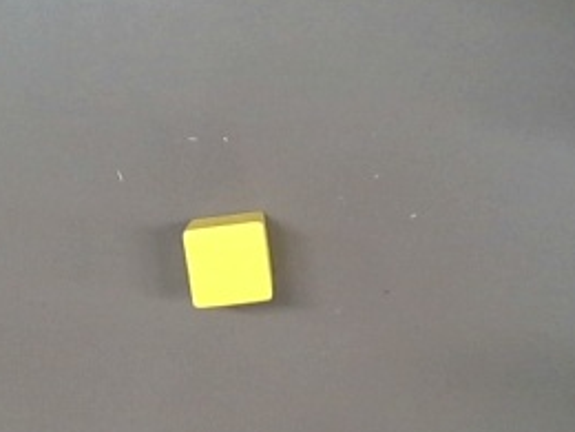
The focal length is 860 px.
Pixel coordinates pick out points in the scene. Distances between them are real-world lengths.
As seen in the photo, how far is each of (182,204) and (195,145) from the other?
4.0 centimetres

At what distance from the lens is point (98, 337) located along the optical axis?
22.97 inches

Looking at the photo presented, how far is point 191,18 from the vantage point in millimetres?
553

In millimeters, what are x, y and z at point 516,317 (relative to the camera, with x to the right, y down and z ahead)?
(148, 68, 576)

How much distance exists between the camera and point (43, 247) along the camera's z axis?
575mm

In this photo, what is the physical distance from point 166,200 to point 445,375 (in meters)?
0.220

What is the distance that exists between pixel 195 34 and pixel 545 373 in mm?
318

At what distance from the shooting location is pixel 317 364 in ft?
1.914

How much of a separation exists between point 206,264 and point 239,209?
6.0cm

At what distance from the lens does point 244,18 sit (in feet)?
1.812

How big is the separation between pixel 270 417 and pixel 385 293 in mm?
117

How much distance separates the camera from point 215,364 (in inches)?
23.02

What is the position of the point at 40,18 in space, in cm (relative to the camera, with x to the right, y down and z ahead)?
(-16.1, -12.8, 55.4)

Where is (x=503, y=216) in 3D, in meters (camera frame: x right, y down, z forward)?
(0.136, 0.001, 0.567)

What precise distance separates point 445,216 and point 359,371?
0.118 meters

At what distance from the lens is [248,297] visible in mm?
527

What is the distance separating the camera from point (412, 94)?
1.828 feet

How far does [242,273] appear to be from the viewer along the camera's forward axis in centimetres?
52.5
